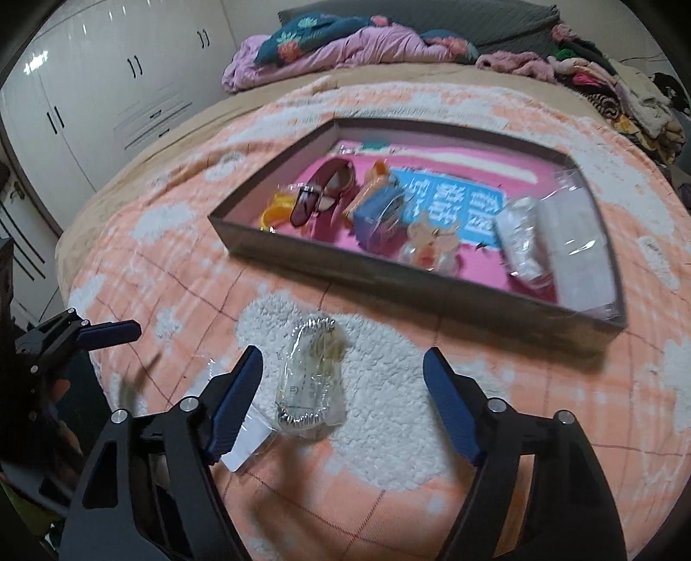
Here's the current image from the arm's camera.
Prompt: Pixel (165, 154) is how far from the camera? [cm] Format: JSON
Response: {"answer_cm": 63.2}

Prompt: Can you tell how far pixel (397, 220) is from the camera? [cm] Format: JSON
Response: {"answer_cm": 17.3}

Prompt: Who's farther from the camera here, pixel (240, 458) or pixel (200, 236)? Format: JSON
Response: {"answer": "pixel (200, 236)"}

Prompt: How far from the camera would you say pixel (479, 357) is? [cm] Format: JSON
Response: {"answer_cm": 13.4}

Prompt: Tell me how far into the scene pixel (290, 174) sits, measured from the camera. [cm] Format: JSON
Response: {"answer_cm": 26.8}

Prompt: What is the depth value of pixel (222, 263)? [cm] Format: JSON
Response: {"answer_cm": 21.6}

